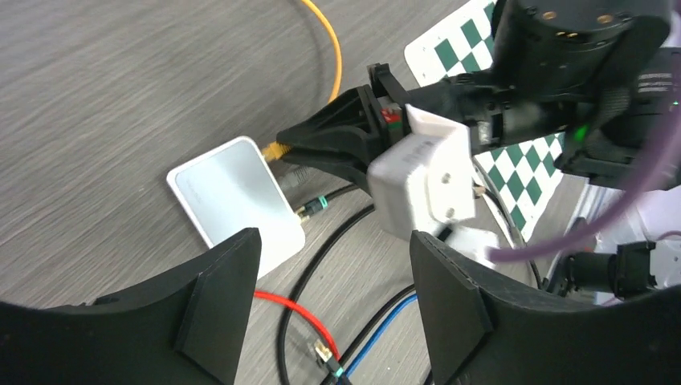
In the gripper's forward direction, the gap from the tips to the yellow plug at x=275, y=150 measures 130mm.
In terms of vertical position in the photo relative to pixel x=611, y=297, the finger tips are further up.
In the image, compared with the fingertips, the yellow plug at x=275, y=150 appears higher.
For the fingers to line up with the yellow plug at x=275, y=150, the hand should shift 50mm to the left.
